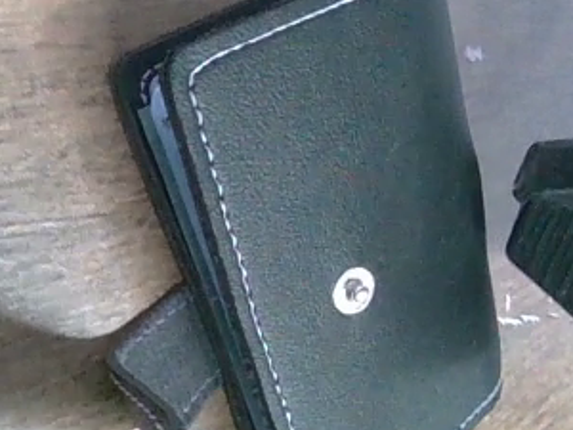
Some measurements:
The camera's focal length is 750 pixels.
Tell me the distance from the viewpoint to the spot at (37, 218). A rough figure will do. 112 mm
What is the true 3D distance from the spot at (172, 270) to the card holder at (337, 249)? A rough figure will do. 29 mm
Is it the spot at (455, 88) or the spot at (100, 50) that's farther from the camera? the spot at (455, 88)
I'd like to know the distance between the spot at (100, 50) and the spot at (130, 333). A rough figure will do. 48 mm
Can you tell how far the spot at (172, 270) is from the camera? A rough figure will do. 134 mm
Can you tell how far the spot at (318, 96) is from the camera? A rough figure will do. 127 mm
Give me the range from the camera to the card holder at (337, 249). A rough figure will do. 135 mm
